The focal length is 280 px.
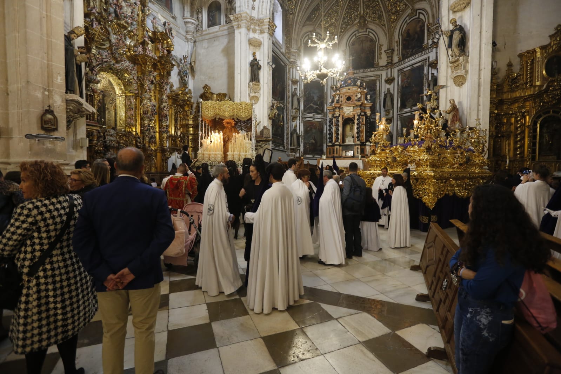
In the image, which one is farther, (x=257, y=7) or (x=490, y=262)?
(x=257, y=7)

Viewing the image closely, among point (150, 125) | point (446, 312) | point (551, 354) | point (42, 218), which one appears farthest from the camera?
point (150, 125)

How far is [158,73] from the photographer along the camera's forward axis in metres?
12.1

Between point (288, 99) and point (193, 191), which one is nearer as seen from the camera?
point (193, 191)

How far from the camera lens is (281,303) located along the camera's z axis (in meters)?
3.32

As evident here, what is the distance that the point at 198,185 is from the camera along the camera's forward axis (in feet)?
23.0

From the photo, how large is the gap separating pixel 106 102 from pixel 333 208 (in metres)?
9.60

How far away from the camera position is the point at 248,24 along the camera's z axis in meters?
13.9

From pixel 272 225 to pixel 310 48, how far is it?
20.8 m

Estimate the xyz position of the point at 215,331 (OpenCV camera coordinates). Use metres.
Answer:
(-0.68, 1.51, 2.95)

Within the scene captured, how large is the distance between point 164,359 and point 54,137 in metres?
5.41

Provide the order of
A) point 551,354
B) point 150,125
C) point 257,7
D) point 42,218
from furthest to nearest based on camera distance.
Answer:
point 257,7 → point 150,125 → point 42,218 → point 551,354

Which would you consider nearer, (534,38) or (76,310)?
(76,310)

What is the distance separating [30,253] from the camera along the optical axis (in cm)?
192

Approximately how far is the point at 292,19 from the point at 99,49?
45.9ft

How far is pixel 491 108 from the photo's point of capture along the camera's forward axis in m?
12.8

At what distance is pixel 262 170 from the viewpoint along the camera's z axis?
14.4ft

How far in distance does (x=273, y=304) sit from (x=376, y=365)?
1337 mm

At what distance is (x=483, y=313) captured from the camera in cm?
165

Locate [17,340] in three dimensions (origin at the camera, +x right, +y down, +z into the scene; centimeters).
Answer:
(-182, 106, 196)

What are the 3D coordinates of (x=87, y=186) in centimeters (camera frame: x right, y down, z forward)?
(-191, -1, 280)

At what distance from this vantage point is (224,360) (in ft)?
8.21

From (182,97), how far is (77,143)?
7.00 m
